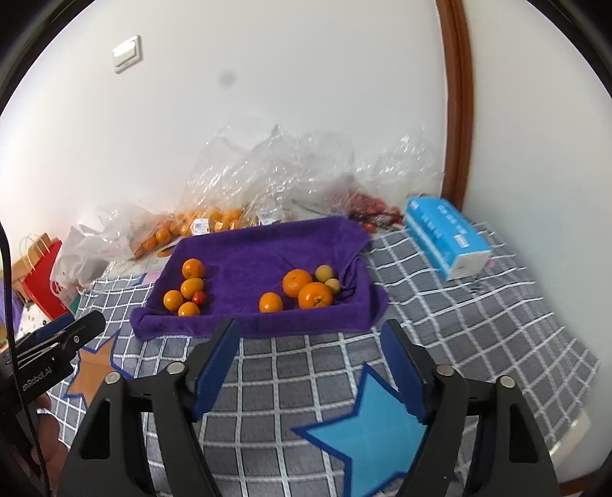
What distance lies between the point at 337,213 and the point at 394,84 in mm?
352

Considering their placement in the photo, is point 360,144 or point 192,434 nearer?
point 192,434

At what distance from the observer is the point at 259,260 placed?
0.402m

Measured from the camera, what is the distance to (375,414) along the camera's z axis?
0.194 metres

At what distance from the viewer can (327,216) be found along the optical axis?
0.445 meters

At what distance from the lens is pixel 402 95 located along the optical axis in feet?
1.404

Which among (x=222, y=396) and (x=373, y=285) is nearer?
(x=222, y=396)

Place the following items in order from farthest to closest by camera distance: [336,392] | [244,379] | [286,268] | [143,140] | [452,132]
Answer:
[452,132] > [143,140] > [286,268] > [244,379] > [336,392]

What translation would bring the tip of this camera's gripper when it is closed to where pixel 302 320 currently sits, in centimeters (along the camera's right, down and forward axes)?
(-1.0, 3.5, 14.6)

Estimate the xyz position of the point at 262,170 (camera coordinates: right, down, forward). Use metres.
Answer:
(-0.095, -0.181, 0.445)

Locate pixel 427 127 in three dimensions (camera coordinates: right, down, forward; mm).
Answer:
(298, -337, 478)

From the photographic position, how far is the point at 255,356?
269 mm

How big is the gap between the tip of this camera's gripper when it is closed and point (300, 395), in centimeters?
14.5

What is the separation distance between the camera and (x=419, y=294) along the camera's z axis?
30.0 cm

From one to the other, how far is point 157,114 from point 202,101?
0.395 ft

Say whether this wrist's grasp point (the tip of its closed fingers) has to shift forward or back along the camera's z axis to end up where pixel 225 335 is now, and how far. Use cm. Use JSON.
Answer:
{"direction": "back", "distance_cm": 3.8}

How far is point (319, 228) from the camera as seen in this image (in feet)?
1.401

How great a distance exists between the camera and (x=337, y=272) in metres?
0.357

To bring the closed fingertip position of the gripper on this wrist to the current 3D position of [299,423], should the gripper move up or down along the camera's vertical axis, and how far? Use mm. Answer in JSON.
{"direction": "down", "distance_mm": 127}

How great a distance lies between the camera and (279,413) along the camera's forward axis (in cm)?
20.6

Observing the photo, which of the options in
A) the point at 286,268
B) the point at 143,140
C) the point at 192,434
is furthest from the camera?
the point at 143,140

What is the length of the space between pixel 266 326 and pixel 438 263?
26.7 centimetres

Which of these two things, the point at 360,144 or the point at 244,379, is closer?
the point at 244,379

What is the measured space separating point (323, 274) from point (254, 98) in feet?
1.335

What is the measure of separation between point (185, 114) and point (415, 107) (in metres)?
0.547

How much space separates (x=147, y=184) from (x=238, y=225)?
310mm

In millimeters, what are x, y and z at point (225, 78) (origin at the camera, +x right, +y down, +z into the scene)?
(-185, -395, 376)
